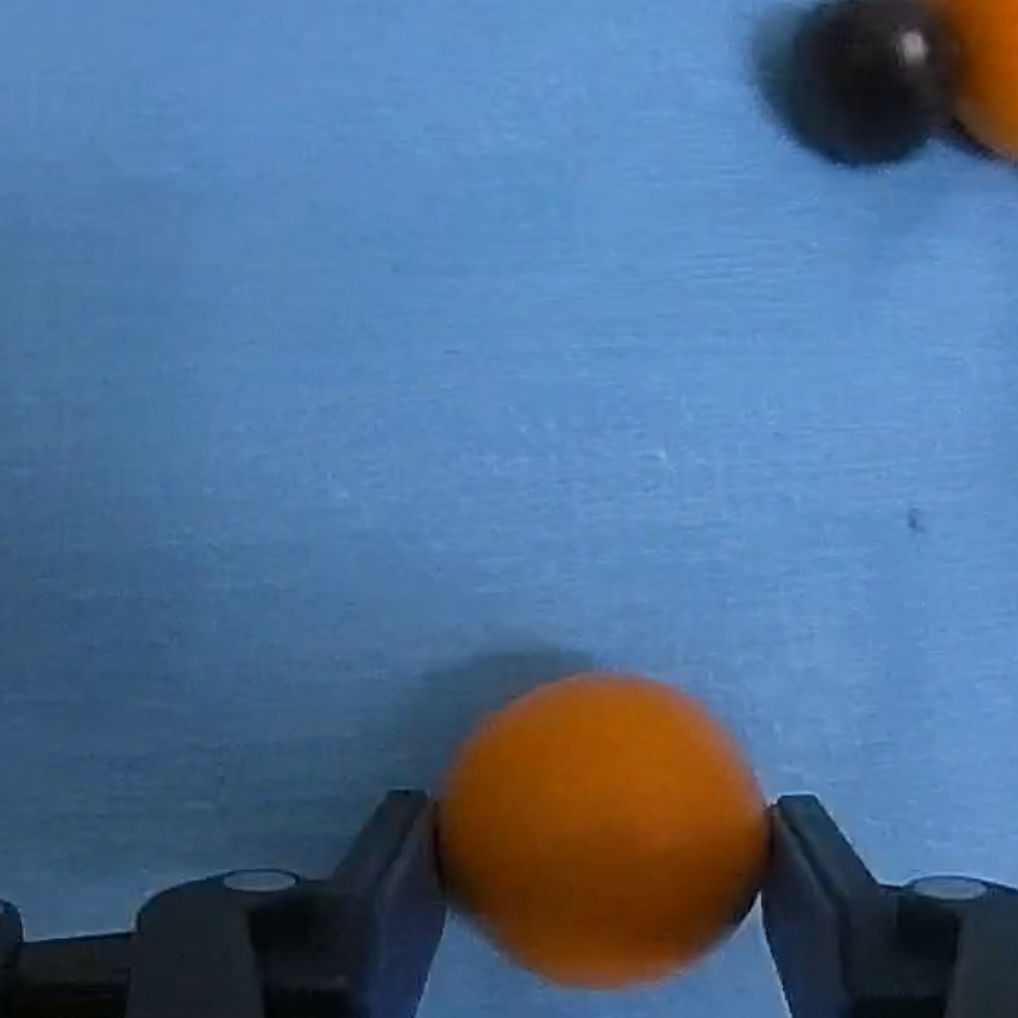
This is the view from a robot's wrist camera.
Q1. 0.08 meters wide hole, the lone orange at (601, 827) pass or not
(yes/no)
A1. Yes

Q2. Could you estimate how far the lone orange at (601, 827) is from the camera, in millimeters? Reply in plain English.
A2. The lone orange at (601, 827) sits 132 millimeters from the camera.

